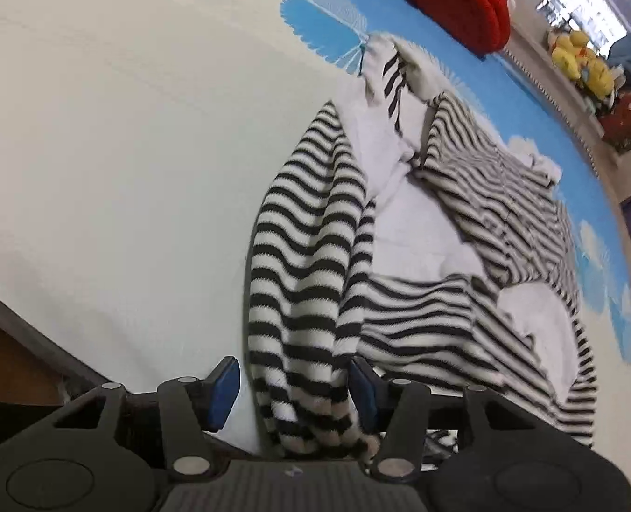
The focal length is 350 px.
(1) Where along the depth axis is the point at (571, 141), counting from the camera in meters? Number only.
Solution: 1.003
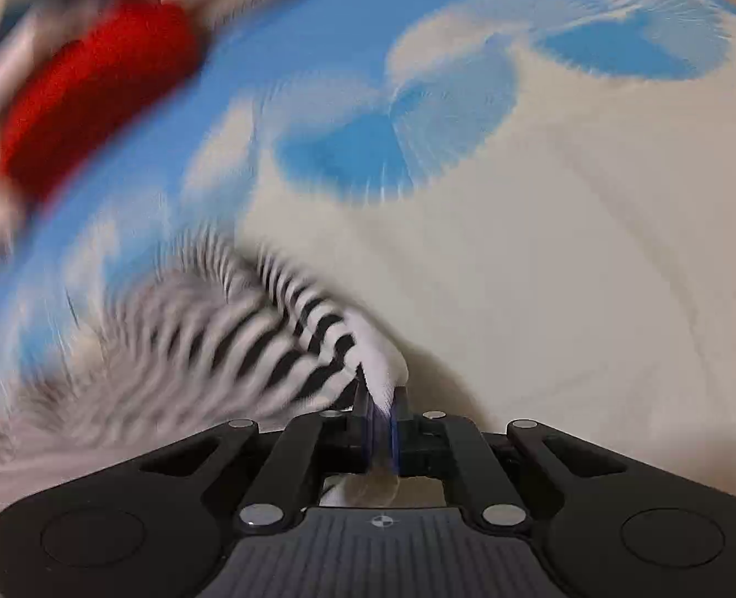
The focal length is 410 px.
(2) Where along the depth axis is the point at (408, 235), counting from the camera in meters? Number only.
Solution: 0.293
